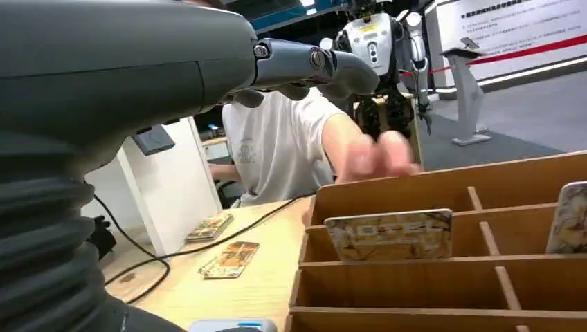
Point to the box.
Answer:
(444,277)

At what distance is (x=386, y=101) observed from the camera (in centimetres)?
171.3

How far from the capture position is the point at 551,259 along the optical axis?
0.115m

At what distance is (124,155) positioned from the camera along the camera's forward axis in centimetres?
40.0

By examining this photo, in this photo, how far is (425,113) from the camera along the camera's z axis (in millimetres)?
1764

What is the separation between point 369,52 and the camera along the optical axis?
157.8 centimetres

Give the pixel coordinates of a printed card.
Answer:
(389, 234)

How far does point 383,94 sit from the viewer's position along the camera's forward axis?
5.590 ft

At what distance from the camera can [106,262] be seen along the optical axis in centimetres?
46.9

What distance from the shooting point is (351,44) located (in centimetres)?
158.8
